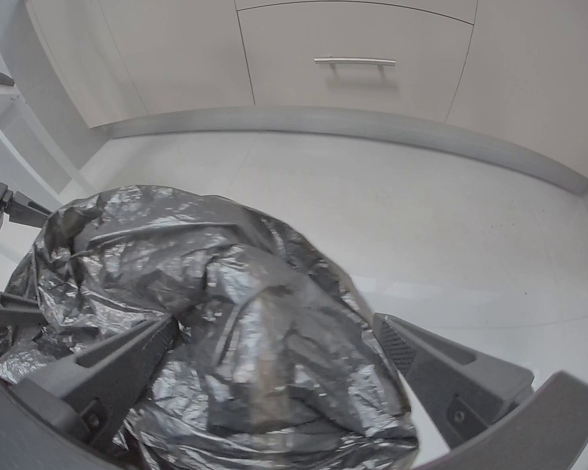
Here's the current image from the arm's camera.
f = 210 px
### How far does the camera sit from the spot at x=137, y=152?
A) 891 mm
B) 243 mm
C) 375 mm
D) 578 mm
D

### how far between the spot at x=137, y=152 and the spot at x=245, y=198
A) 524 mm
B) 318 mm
A

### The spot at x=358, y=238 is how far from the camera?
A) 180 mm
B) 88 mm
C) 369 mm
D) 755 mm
C

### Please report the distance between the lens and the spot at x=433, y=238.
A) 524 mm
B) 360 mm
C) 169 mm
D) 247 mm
B

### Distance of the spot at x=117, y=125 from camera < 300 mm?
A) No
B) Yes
A

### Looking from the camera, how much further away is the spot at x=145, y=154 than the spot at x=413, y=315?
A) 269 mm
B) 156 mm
A

